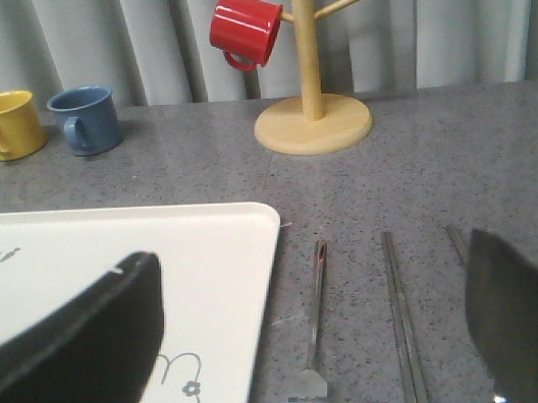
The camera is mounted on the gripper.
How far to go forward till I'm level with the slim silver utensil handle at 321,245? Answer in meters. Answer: Approx. 0.276 m.
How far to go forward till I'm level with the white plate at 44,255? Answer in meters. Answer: Approx. 0.292 m.
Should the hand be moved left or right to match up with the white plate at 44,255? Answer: From what I can see, left.
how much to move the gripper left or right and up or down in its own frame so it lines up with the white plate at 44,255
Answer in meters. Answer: Move 0.242 m to the left and 0.180 m down.
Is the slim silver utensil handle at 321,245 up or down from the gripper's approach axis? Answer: Move down.
